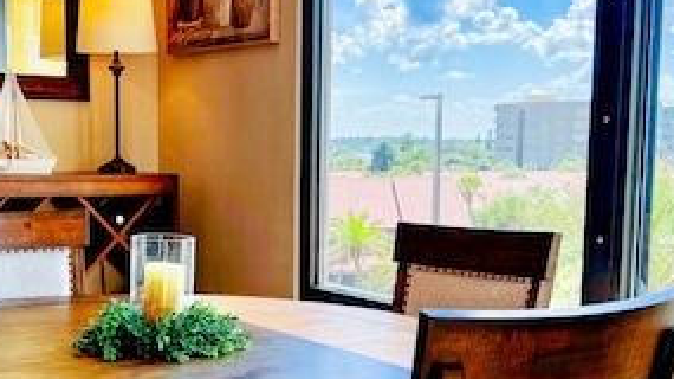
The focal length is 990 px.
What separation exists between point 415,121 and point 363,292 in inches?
22.7

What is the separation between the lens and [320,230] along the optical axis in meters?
3.36

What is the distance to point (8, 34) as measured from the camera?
12.3 feet

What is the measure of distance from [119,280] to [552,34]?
210cm

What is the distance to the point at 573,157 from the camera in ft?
8.10

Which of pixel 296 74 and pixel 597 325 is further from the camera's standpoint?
pixel 296 74

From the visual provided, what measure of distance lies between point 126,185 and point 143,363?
200 cm

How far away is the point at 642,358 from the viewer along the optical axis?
118 cm

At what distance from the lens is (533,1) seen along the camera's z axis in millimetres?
2618

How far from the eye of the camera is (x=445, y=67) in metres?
2.90

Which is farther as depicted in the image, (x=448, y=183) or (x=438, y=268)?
(x=448, y=183)

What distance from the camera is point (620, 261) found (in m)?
2.32

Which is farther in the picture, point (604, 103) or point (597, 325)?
point (604, 103)

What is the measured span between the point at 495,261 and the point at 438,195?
2.16ft

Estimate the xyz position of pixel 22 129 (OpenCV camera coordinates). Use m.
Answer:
(-1.19, -0.23, 3.69)

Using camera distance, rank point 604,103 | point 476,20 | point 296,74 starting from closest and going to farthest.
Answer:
point 604,103 < point 476,20 < point 296,74

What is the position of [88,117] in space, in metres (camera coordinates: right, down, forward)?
(-1.01, -0.29, 3.98)

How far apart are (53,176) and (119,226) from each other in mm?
356

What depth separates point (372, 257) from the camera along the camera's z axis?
319 cm

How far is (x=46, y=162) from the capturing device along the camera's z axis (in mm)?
3565

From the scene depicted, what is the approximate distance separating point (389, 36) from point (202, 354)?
1.62 m

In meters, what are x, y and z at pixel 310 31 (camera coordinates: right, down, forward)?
(-0.09, -0.52, 3.37)

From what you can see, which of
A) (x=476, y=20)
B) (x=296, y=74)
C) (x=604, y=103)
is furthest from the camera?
(x=296, y=74)
